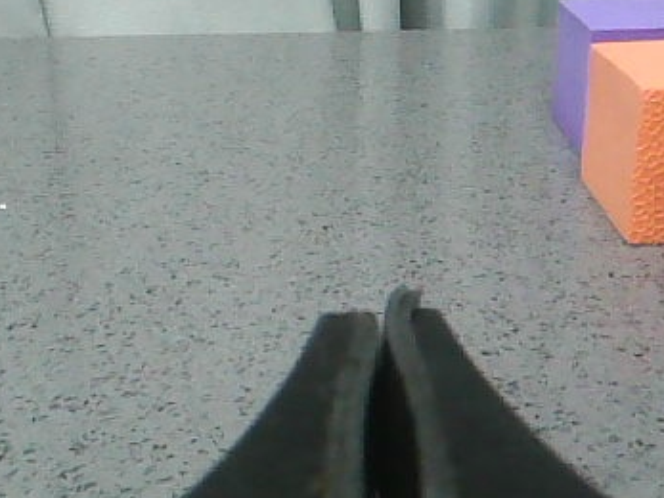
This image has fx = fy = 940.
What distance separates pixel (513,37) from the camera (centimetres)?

It's about 60.4 centimetres away.

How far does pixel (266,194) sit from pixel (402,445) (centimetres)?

That's roughly 30.2 centimetres.

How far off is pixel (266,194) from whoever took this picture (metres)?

Roughly 0.393 metres.

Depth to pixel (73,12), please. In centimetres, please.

I'd say 64.0 centimetres.

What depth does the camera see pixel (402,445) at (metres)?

The camera is 0.096 metres from pixel (402,445).

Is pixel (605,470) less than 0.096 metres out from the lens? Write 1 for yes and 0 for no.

0

